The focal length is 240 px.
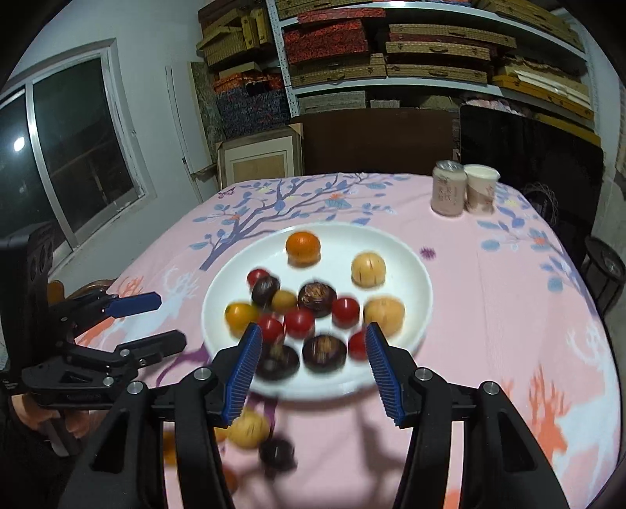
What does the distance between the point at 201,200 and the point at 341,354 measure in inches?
64.81

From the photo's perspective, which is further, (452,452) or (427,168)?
(427,168)

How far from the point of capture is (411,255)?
0.27 metres

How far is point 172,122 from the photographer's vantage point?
1.13 meters

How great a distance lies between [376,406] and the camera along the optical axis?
17.9 centimetres

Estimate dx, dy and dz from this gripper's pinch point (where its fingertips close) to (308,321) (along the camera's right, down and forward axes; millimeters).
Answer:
(-8, 17, 102)

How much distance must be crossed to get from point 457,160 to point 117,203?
1909mm

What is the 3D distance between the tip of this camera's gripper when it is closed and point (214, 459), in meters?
0.09

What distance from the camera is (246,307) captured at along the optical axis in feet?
0.78

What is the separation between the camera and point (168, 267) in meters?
0.39

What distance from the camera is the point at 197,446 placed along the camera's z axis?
0.04 m

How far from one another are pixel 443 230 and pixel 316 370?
1.023 feet

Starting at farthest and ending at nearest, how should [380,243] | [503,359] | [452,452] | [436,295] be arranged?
1. [380,243]
2. [436,295]
3. [503,359]
4. [452,452]

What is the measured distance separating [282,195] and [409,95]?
1031 mm

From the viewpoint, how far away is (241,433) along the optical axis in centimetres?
14.9

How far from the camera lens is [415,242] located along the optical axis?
347 mm

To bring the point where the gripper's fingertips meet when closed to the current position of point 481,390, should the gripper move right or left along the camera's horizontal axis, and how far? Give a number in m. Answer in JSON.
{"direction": "right", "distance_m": 0.058}

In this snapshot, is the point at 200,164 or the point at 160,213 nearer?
the point at 160,213

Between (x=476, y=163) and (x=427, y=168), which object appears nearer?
(x=476, y=163)

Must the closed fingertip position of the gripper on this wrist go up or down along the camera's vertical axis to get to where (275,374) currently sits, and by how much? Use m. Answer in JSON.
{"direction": "down", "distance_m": 0.055}

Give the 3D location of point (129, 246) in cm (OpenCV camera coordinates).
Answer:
(-107.1, -11.6, 108.1)

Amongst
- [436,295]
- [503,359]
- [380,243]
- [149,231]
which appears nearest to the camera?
[503,359]

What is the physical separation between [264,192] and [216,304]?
413mm

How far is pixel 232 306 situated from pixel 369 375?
0.15 metres

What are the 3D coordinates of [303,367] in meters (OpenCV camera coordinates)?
(-0.011, 0.094, 0.212)

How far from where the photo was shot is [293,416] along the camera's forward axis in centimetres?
18.4

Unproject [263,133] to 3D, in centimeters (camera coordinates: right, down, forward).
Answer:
(-32.1, -82.9, 130.9)
